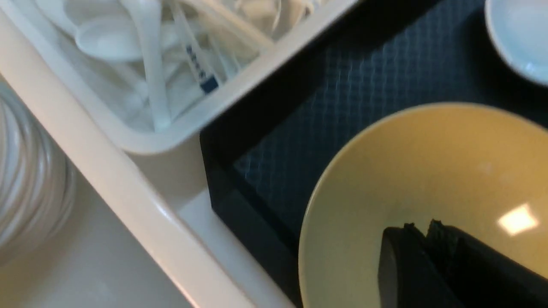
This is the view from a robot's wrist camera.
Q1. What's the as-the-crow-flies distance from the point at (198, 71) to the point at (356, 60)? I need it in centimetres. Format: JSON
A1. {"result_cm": 16}

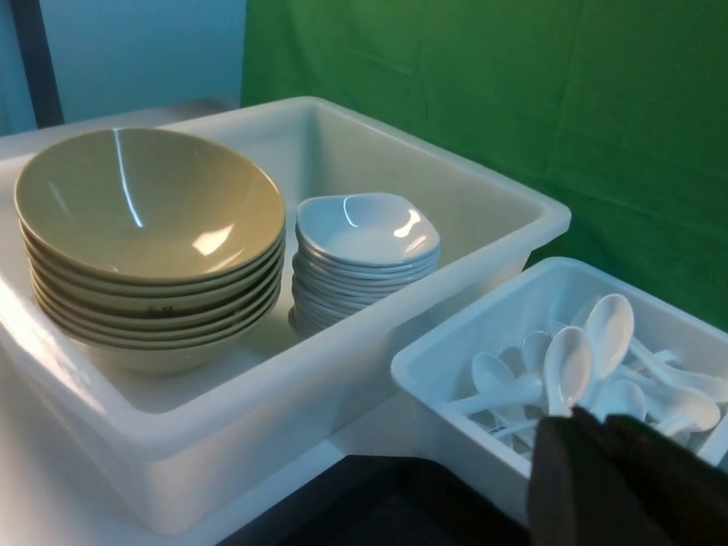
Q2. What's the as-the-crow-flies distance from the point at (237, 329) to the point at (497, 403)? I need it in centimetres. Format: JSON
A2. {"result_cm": 24}

